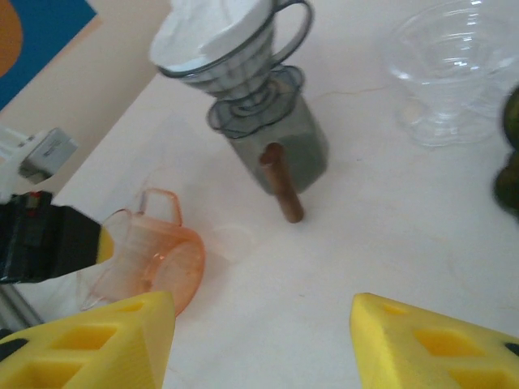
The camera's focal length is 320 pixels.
- the grey dripper at x=235, y=57 side relative to gripper (left/right): left
- wrist cam up-down from the gripper axis to the grey dripper at x=235, y=57: up by 59 mm
- tool tip to the grey dripper at x=235, y=57 along axis: 162 mm
